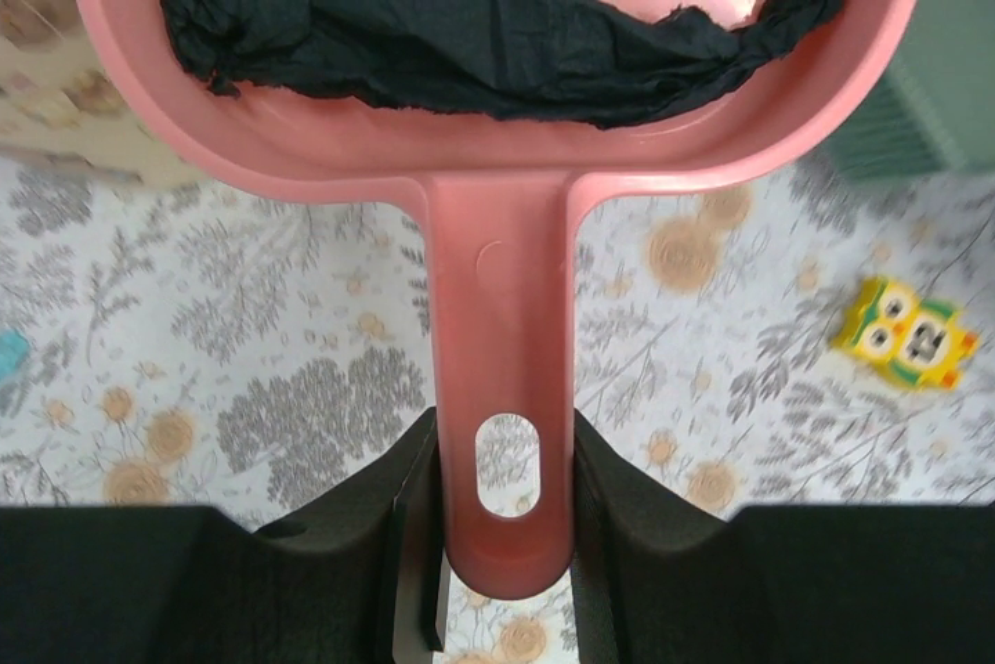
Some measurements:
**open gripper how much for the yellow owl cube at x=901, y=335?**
2.7 in

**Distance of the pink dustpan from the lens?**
4.0 in

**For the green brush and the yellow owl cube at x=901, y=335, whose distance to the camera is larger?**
the yellow owl cube

